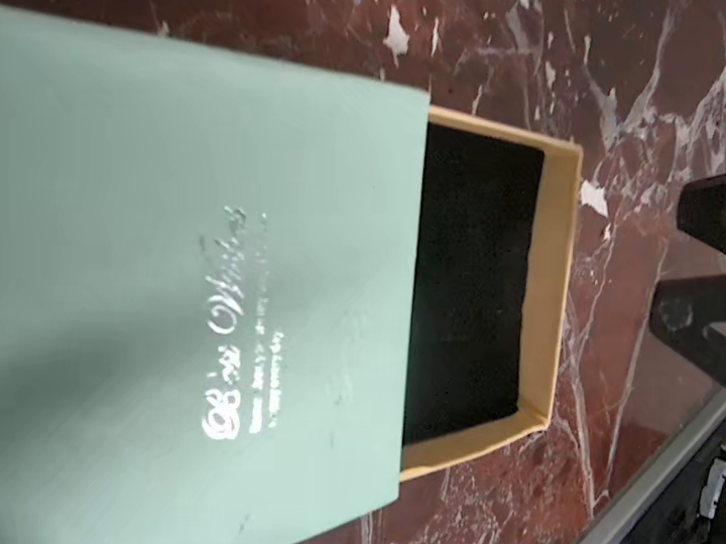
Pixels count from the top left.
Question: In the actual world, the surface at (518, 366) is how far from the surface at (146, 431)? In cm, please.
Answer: 13.9 cm

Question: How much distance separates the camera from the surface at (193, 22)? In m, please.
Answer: 0.149 m

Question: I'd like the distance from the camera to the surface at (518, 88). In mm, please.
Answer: 236 mm

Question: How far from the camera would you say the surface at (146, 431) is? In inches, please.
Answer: 4.6 in

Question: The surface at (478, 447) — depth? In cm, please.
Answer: 19.3 cm

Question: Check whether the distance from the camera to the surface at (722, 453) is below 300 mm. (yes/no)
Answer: no

